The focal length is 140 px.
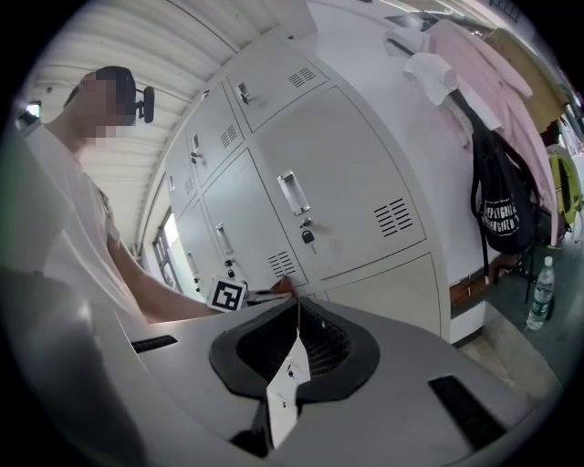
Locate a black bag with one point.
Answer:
(500, 214)

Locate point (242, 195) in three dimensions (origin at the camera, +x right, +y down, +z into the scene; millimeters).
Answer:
(-153, -109, 384)

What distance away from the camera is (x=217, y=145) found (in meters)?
0.407

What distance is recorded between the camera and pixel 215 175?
0.423m

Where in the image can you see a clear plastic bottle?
[540, 292]

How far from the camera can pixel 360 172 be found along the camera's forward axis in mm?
256

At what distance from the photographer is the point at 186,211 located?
0.532 m

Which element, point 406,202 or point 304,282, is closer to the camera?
point 406,202

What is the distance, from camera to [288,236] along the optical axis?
0.341m

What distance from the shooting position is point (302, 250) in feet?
1.090

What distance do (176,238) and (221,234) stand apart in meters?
3.017

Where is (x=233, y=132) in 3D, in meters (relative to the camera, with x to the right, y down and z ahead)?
(-0.201, -0.329, 0.373)

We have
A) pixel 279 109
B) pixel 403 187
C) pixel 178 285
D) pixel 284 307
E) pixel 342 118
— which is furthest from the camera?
pixel 178 285

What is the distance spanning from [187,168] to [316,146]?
585 mm

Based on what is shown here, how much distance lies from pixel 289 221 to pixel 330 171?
0.150 meters

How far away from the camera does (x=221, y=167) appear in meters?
0.407

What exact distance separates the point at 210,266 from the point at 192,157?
477 mm

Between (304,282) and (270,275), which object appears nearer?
(304,282)

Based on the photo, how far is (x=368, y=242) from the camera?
0.883ft
